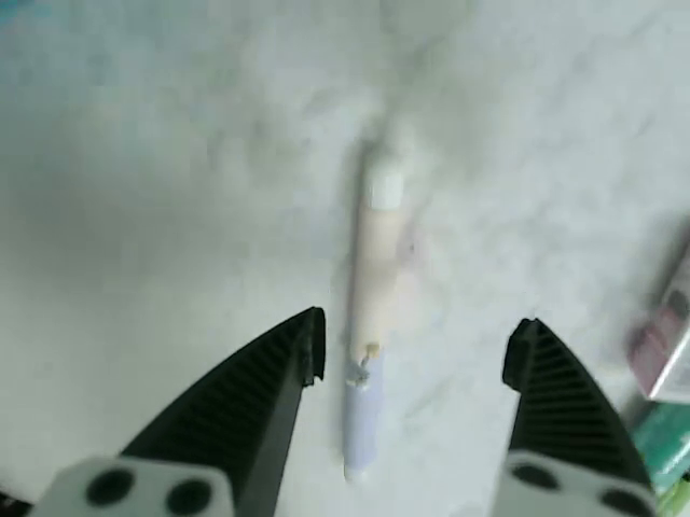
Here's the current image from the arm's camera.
> Tell me how far into the scene the pale pen near (372, 324) sits, measured from the camera. (Unit: centimeters) No need to be exact.
18 cm.
> So how far away from us is pixel (555, 84) in this picture in centimeters? No need to be exact.
14 cm.
> the depth at pixel (380, 490) in centimeters? No need to be exact.
24 cm.
> Guess how far pixel (629, 28) is from the lens. (Unit: centimeters) No need to be exact.
13 cm.
> Under 6 cm from the camera, pixel (23, 110)? Reply YES or NO.
NO.
> Can you tell if pixel (242, 116) is closer to the camera than pixel (622, 333)? Reply YES or NO.
YES.
